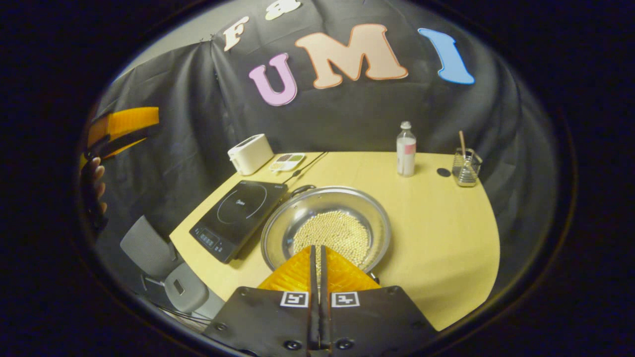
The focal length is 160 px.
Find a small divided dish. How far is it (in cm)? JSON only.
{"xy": [286, 159], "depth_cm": 71.5}
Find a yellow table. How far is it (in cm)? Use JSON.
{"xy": [436, 233], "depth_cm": 28.2}
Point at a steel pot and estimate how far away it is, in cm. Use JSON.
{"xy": [297, 225], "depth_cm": 37.7}
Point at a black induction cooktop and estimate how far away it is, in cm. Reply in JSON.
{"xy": [238, 210], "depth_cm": 42.1}
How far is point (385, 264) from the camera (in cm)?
26.5
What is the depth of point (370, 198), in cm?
34.4
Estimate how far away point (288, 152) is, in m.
0.830
